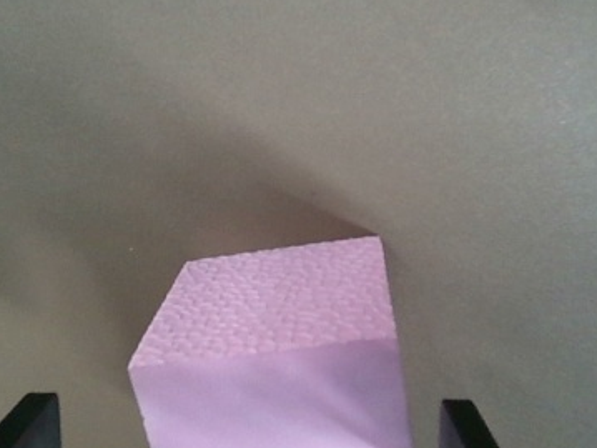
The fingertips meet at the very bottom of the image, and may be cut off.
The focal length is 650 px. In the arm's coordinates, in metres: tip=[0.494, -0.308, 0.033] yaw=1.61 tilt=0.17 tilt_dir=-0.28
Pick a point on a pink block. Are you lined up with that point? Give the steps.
Pink block: pixel (270, 387)
Where the gripper would land: (250, 431)
Gap right in the picture ≈ 0.008 m
Gap up in the picture ≈ 0.028 m
Picture right, in the arm's axes = (cos(yaw), sin(yaw)) = (cos(1.61), sin(1.61)) = (-0.039, 0.999)
Picture up, in the arm's axes = (-sin(yaw), cos(yaw)) = (-0.999, -0.039)
Move = gap right · picture right + gap up · picture up = 0.008 · (-0.039, 0.999) + 0.028 · (-0.999, -0.039) = (-0.028, 0.007) m
New position = tip + move = (0.494, -0.308) + (-0.028, 0.007) = (0.466, -0.301) m
Length of the move = √((-0.028)² + 0.007²) = 0.029 m
Lined up (within 0.02 m)? 0.029 ≥ 0.02, so no
